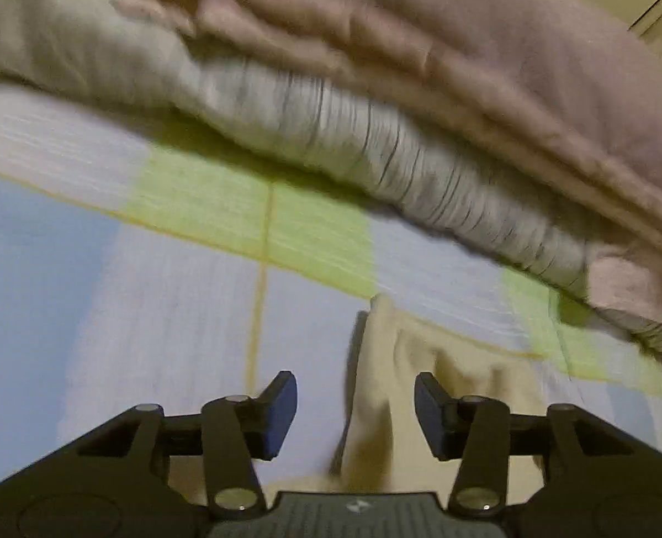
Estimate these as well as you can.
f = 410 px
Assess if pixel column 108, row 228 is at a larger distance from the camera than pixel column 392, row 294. Nope.
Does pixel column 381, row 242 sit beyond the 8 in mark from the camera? Yep.
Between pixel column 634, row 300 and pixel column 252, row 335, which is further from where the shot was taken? pixel column 634, row 300
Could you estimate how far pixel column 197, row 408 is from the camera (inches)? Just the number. 5.9
